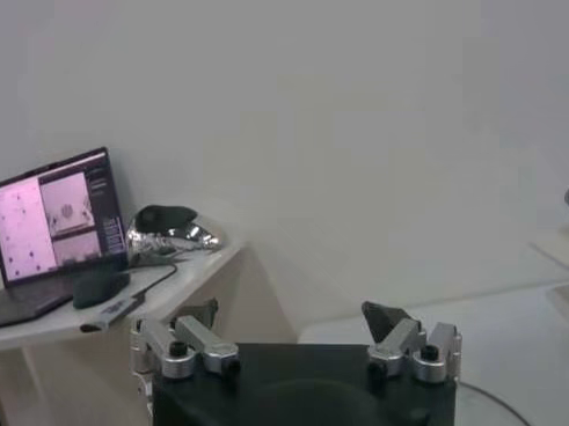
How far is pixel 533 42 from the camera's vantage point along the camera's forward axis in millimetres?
630

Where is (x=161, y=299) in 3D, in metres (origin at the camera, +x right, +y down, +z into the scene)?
(-0.160, 0.113, 0.494)

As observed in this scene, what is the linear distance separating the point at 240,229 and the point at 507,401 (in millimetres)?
530

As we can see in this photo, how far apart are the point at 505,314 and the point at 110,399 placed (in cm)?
92.0

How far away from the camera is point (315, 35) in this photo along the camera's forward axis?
69.7cm

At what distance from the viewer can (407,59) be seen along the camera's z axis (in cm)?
67.3

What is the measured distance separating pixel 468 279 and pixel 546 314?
0.141 metres

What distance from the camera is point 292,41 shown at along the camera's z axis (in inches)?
27.84

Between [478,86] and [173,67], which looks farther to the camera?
[173,67]

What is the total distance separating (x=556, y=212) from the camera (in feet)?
2.194

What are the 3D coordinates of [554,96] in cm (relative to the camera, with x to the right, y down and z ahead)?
(45.1, -19.4, 63.8)

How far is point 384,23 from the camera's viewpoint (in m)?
0.670

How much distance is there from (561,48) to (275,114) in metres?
0.490

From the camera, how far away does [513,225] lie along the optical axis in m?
0.686

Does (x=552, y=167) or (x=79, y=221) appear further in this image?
(x=79, y=221)

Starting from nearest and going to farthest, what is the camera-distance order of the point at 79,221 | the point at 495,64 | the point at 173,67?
the point at 495,64
the point at 173,67
the point at 79,221

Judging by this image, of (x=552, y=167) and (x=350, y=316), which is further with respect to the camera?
(x=350, y=316)

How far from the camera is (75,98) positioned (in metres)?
0.820

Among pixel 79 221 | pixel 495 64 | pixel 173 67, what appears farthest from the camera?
pixel 79 221

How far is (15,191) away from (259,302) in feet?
2.020

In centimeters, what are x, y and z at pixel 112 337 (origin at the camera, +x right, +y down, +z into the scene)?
(-41.6, 30.2, 91.2)

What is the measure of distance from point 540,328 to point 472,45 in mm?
466

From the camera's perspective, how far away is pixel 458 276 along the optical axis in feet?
2.364
